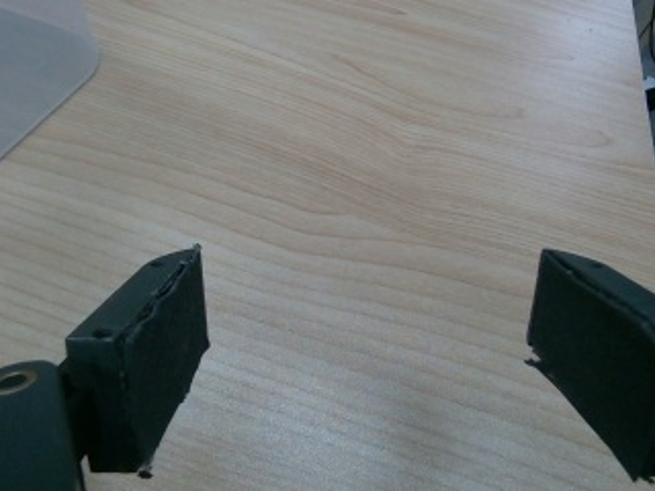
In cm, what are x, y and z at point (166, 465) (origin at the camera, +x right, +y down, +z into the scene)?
(-4.3, 5.9, 11.9)

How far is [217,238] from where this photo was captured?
0.16m

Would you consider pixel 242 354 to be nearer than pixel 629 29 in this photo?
Yes

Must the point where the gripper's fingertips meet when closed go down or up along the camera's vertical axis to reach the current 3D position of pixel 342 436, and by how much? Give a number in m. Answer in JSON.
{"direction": "down", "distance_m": 0.048}

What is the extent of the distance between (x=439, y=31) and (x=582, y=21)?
0.319 ft

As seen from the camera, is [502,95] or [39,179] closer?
[39,179]

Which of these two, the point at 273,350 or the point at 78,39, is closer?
the point at 273,350

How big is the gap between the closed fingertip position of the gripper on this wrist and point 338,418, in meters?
0.05

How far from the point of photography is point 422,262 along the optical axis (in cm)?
16.2

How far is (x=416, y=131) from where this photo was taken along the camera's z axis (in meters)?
0.20

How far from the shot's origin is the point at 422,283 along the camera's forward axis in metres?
0.16

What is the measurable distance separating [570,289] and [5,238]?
170 mm

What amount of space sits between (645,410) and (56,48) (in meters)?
0.25

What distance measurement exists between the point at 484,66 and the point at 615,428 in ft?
0.68

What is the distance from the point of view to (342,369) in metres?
0.14

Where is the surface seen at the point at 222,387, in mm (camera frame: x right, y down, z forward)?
(-31, 42, 131)

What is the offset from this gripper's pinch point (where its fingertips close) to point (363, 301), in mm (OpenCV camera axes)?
(3, 13, 39)

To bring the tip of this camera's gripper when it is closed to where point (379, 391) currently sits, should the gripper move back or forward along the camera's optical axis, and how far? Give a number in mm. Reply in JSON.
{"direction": "forward", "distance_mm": 23}

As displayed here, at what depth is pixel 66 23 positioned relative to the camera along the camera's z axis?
219mm

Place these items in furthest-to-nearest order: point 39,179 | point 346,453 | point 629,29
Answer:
point 629,29 → point 39,179 → point 346,453

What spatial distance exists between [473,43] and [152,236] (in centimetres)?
19.9

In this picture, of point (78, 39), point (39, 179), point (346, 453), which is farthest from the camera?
point (78, 39)

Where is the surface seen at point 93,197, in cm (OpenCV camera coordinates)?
(-8.6, -1.8, 16.3)

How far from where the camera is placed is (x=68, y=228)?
0.509 ft

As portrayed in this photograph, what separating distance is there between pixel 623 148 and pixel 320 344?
175 millimetres

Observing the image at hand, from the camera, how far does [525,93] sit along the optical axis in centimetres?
22.5

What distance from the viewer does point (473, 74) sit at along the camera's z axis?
8.99 inches
